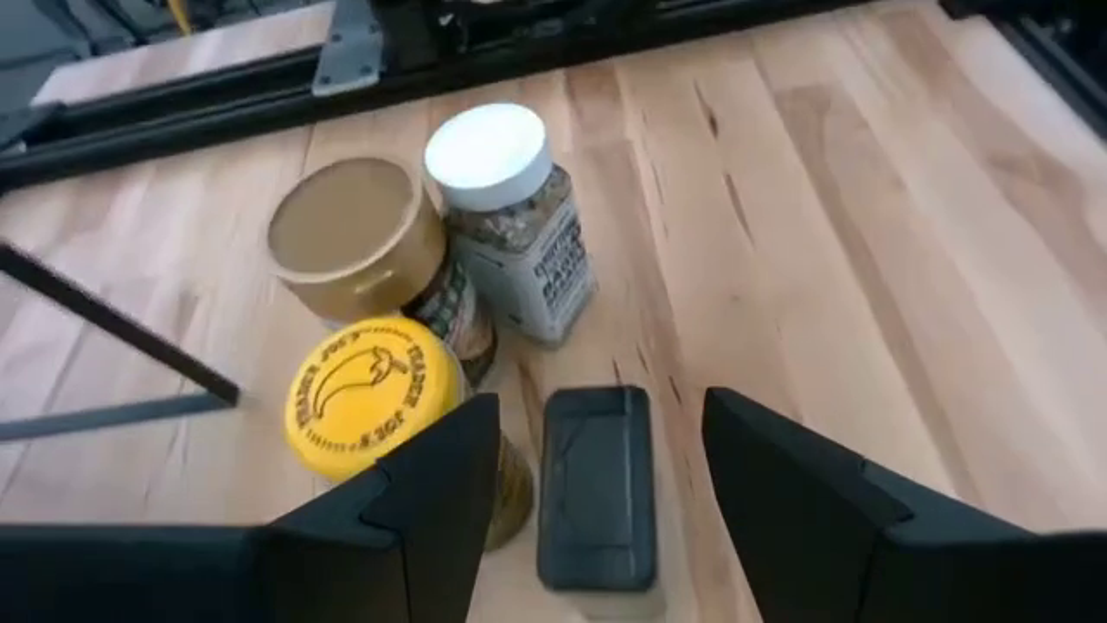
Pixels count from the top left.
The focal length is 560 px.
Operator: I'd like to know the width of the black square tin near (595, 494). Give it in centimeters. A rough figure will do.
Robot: 3 centimeters.
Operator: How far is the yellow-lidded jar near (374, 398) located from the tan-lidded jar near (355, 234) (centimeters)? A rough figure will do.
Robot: 6 centimeters.
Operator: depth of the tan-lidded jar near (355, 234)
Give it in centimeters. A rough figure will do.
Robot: 19 centimeters.
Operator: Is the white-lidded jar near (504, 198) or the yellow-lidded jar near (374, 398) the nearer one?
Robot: The yellow-lidded jar.
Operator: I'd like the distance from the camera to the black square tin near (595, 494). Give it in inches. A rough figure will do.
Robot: 6 inches.
